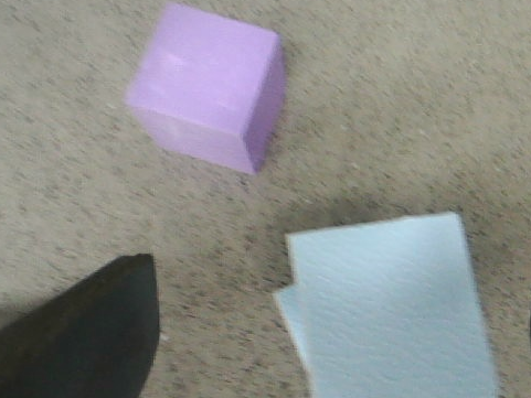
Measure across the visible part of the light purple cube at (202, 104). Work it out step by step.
Actual size ≈ 7.9 cm
Opposite edges: (188, 154), (228, 19)
Size in the image = √((228 − 188)² + (154 − 19)²) = 141 px
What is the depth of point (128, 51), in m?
0.33
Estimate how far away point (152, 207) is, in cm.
30.3
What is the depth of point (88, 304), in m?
0.08
